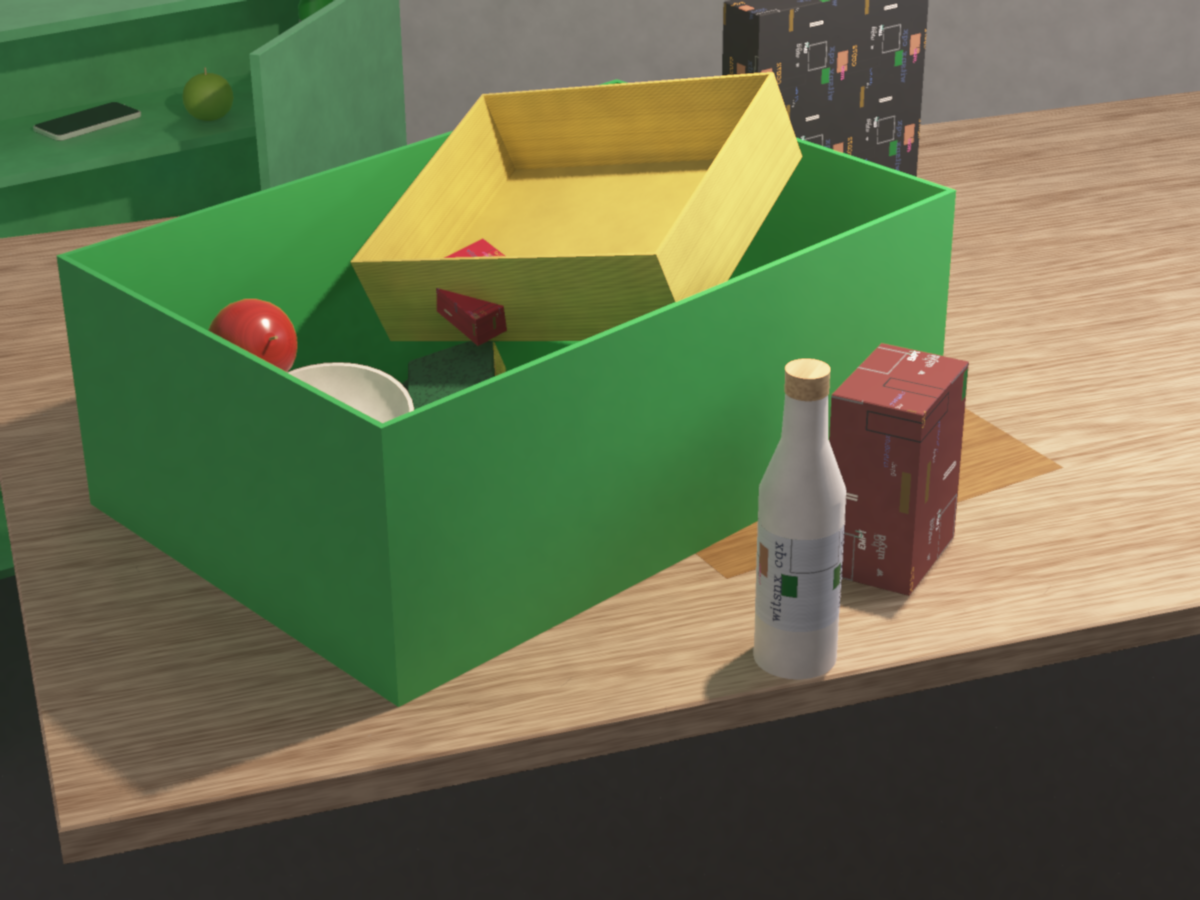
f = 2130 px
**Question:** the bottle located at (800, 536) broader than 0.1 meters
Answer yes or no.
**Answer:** no

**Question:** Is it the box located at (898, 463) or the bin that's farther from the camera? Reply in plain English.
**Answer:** Of the box located at (898, 463) and the bin, the more remote from the camera is the bin.

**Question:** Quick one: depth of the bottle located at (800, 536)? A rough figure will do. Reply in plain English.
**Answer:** Along the camera's viewing axis, the bottle located at (800, 536) is 1.5 meters out.

